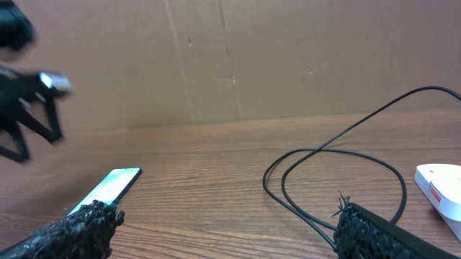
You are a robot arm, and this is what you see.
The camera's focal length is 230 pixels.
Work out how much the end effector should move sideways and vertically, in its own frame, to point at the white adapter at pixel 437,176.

0.265 m right; 0.107 m down

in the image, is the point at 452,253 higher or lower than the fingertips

lower

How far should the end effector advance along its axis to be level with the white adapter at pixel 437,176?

0.173 m

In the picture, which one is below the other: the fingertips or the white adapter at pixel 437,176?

the fingertips

